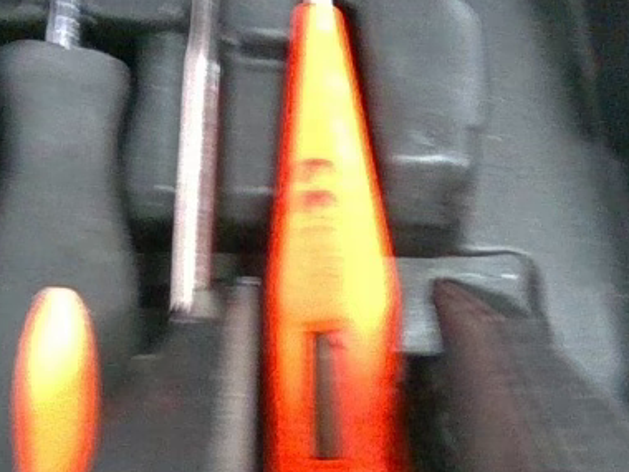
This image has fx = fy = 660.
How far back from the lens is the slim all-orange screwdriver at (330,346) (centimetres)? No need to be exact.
8 cm

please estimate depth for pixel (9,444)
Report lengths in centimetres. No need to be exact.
8 cm

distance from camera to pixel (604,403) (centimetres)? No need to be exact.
6 cm

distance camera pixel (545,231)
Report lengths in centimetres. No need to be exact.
12 cm

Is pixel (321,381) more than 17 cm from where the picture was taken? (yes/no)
no

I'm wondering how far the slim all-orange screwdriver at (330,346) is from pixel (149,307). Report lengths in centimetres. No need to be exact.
3 cm

